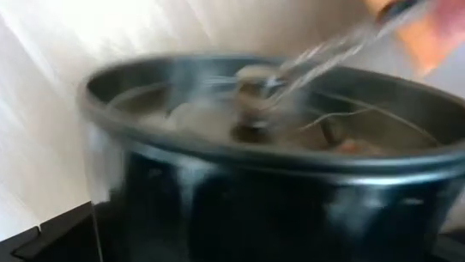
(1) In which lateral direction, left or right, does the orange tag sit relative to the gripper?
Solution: Right.
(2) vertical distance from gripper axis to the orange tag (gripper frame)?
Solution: 0.062 m up.
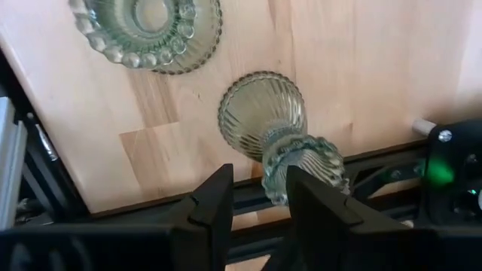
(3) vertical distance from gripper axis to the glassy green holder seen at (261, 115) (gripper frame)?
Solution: 0.010 m up.
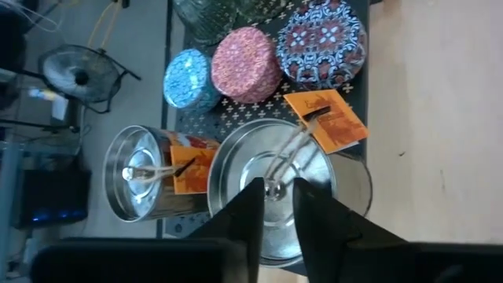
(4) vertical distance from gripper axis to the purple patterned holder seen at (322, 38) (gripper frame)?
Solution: 0.064 m up.
